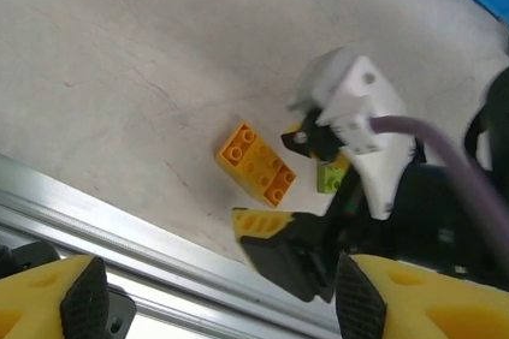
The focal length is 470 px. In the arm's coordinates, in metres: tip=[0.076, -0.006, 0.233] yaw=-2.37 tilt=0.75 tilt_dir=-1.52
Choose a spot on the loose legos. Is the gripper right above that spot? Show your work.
Loose legos: pixel (256, 165)
Where the gripper would land: (25, 189)
Error right in the picture: about 0.154 m
Error up in the picture: about 0.011 m
Picture right, in the arm's axes = (cos(yaw), sin(yaw)) = (cos(-2.37), sin(-2.37)) = (-0.717, -0.697)
Picture up, in the arm's axes = (-sin(yaw), cos(yaw)) = (0.697, -0.717)
Move = error right * picture right + error up * picture up = 0.154 * (-0.717, -0.697) + 0.011 * (0.697, -0.717) = (-0.103, -0.115) m
New position = tip + move = (0.076, -0.006) + (-0.103, -0.115) = (-0.027, -0.121) m
Distance to move = sqrt((-0.103)^2 + (-0.115)^2) = 0.154 m
Lined up (within 0.02 m)? 0.154 >= 0.02, so no
